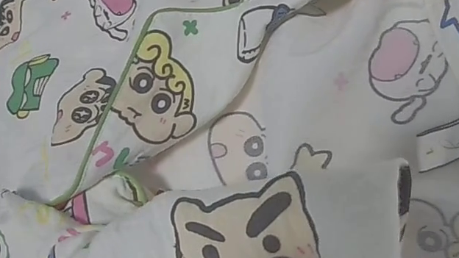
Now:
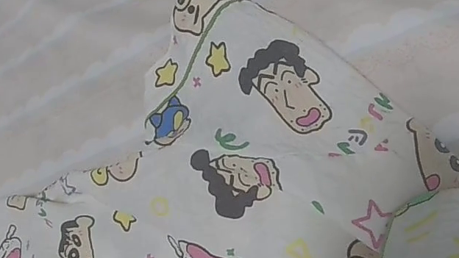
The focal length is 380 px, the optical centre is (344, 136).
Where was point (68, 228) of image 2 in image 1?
[4, 5]
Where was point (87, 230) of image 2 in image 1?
[20, 4]
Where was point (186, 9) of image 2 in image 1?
out of view
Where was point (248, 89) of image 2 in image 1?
out of view
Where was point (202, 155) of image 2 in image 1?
out of view
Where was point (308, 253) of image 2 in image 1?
out of view
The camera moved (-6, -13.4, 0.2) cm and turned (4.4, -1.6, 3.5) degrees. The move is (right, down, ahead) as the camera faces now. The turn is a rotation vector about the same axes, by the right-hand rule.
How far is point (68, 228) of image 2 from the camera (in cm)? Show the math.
Match in image 1: (4, 5)
Lens distortion: too large to triangulate
Estimated depth ≈ 23.8 cm
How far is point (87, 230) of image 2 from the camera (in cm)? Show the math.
Match in image 1: (20, 4)
Lens distortion: too large to triangulate
Estimated depth ≈ 23.6 cm
